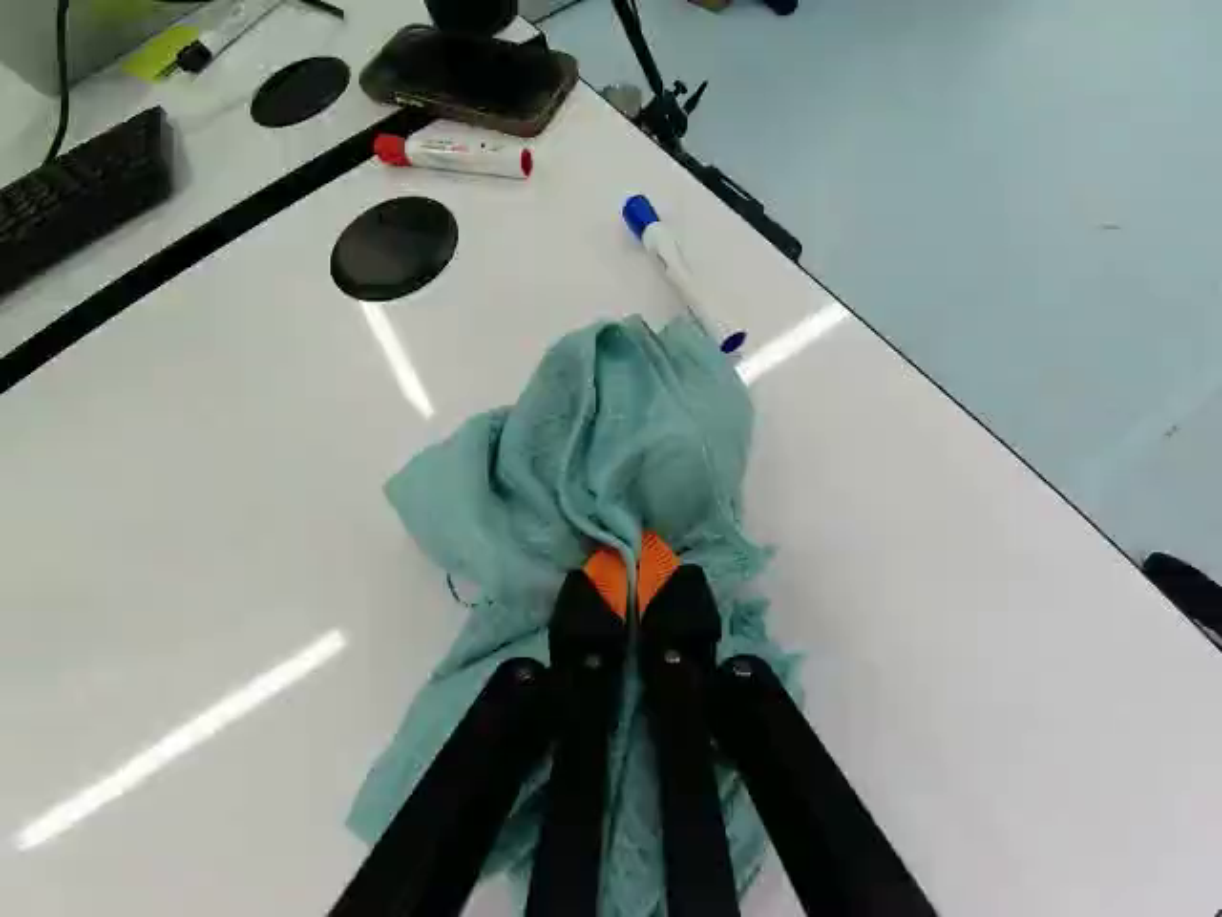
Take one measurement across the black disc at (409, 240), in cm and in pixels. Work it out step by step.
Actual size ≈ 8.8 cm
Endpoints: (335, 278), (453, 219)
Size in the image = sqrt((453 - 335)^2 + (278 - 219)^2) = 132 px
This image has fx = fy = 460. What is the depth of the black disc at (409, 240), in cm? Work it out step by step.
Depth = focal length * actual size / size in the image = 460 * 8.8 / 132 = 30.7 cm
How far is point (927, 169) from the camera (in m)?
1.276
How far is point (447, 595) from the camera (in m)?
0.224
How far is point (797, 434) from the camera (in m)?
0.233
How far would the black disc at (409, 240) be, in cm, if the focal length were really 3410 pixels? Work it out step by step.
Depth = focal length * actual size / size in the image = 3410 * 8.8 / 132 = 227.3 cm
